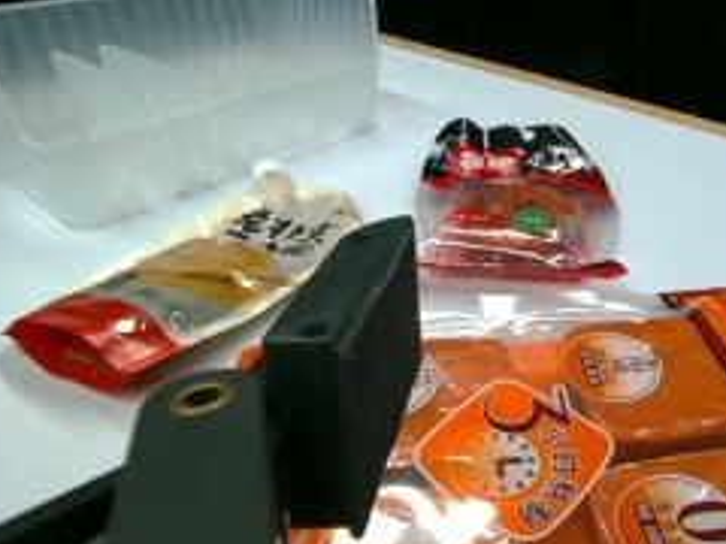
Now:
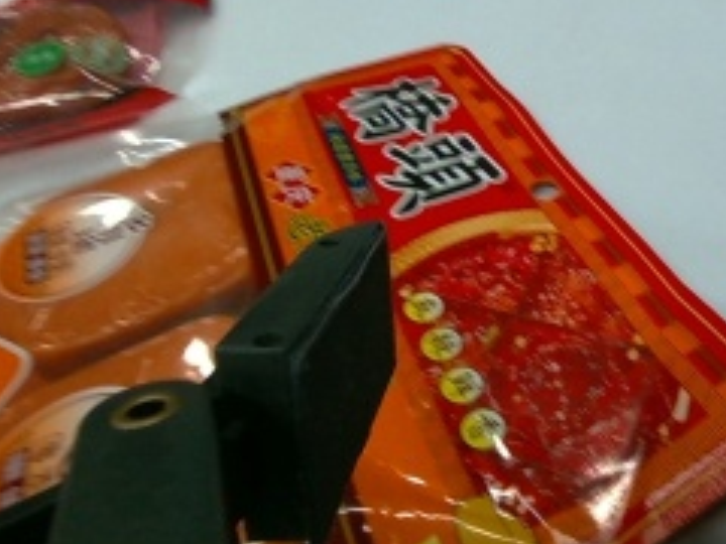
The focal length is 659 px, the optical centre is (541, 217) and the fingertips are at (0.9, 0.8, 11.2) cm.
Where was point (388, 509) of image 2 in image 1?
out of view
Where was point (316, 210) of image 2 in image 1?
out of view
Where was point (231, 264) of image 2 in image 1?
out of view
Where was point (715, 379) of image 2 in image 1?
out of view
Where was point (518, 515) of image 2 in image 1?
out of view
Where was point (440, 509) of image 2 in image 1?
out of view
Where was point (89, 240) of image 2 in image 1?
[622, 366]
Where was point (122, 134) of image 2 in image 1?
[576, 288]
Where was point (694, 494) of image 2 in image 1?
out of view
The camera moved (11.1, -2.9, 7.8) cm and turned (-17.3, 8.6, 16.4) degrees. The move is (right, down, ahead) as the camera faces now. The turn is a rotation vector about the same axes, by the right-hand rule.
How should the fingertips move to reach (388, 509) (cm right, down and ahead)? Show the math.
Match in image 1: out of view, so can't triangulate
Depth ~ 12.0 cm
Right of the camera = (x - centre x) * depth / focal length = (388 - 541) * 12.0 / 659 = -2.8 cm
Down from the camera = (y - centre y) * depth / focal length = (509 - 217) * 12.0 / 659 = 5.3 cm
From the fingertips = (right, down, depth) - fingertips = (-2.8, 5.3, 12.0) - (0.9, 0.8, 11.2) = (-3.7, 4.5, 0.8) cm
Would closing now pinch that exact spot? no
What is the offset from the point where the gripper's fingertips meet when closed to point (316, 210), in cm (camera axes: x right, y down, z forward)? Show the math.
Match in image 1: out of view, so can't triangulate
Depth ~ 17.2 cm
Right of the camera = (x - centre x) * depth / focal length = (316 - 541) * 17.2 / 659 = -5.9 cm
Down from the camera = (y - centre y) * depth / focal length = (210 - 217) * 17.2 / 659 = -0.2 cm
From the fingertips = (right, down, depth) - fingertips = (-5.9, -0.2, 17.2) - (0.9, 0.8, 11.2) = (-6.8, -1.0, 6.0) cm
Would closing now pinch that exact spot? no
